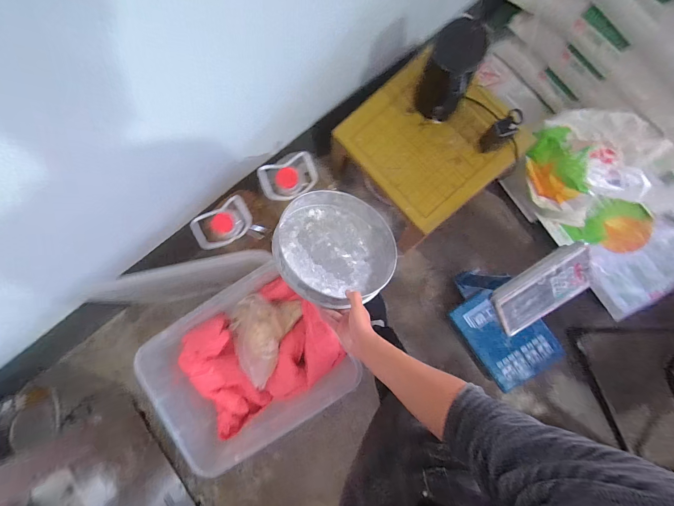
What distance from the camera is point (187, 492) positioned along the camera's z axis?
1.438 metres

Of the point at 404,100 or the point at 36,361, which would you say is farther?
the point at 36,361

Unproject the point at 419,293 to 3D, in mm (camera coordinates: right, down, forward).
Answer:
(390, 190, 1386)

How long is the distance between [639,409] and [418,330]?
0.866m

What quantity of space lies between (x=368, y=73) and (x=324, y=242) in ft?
2.224

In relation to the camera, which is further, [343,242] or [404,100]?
[404,100]

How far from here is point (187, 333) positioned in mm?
1125

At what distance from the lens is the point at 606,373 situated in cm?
121.6

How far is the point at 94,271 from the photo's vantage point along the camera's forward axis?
119.6 centimetres

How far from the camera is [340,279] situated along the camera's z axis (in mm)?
726

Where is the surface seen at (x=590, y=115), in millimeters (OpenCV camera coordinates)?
(816, -442, 950)

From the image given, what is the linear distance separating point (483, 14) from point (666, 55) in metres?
0.599

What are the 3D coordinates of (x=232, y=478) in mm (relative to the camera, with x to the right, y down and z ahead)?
(-529, 1140, 1494)

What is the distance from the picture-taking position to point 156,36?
836mm

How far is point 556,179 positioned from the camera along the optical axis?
998mm

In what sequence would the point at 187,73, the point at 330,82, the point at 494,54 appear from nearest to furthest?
the point at 187,73
the point at 330,82
the point at 494,54

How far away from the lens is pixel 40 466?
1.080m

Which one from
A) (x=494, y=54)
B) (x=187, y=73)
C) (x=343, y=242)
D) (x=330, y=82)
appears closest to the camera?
(x=343, y=242)

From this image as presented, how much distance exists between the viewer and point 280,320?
3.735ft

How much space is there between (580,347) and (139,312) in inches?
81.76

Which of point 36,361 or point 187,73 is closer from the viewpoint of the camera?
point 187,73

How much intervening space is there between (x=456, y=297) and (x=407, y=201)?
1.984 ft

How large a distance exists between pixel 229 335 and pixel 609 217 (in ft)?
5.215
